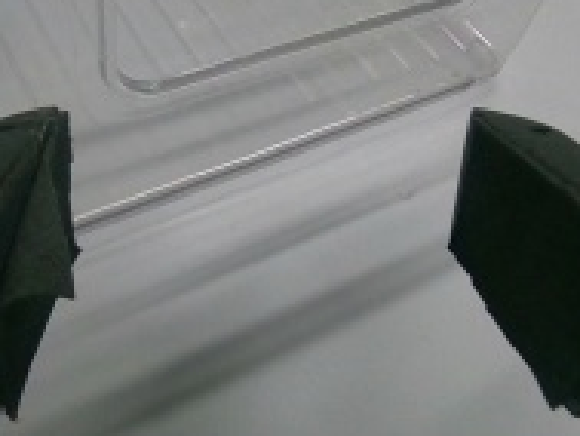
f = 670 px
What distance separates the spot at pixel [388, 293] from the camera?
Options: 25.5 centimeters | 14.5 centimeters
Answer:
14.5 centimeters
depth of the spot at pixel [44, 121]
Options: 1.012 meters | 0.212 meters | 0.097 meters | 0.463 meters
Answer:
0.097 meters
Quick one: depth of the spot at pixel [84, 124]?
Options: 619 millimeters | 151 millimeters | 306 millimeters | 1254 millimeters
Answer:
151 millimeters
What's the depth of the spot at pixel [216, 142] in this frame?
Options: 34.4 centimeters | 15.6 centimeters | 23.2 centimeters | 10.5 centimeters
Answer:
15.6 centimeters
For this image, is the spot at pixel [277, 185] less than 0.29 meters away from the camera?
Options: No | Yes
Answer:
Yes
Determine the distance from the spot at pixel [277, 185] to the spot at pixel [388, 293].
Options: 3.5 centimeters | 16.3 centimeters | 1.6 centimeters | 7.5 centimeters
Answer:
3.5 centimeters
